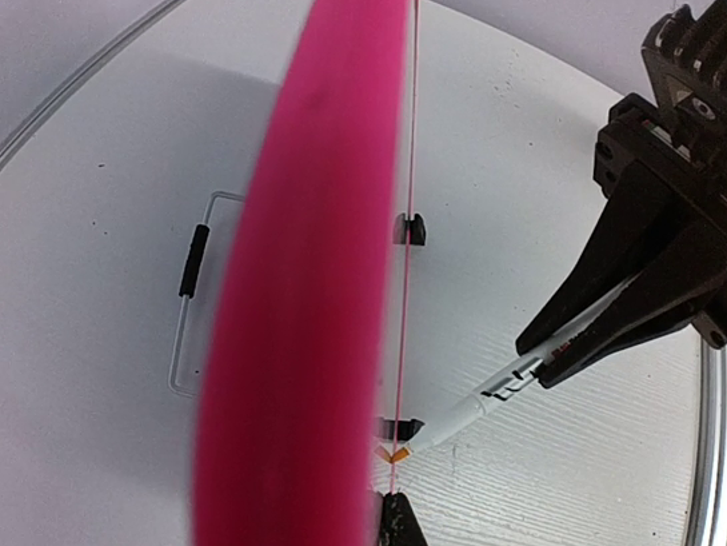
Input: What's the distance to pixel [255, 32] from the camera position? Give it in cm. Answer in JSON.
Output: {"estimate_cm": 46.5}
Input: Estimate the distance between the camera and pixel [74, 433]. Give it in cm. Answer in JSON.
Output: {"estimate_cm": 25.0}
Input: Would you say pixel [59, 270] sits under 10 cm away from the camera? Answer in JSON.
Output: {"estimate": false}
Input: Is pixel [254, 118] more in the foreground than pixel [407, 305]? Answer in JSON.
Output: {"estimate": false}
Input: I want to know how far pixel [68, 42] is from the camera. Give it in cm. Answer in JSON.
Output: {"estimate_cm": 37.8}
Input: Pixel [515, 501] — depth? Give it in cm. Answer in JSON.
Output: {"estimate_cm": 28.3}
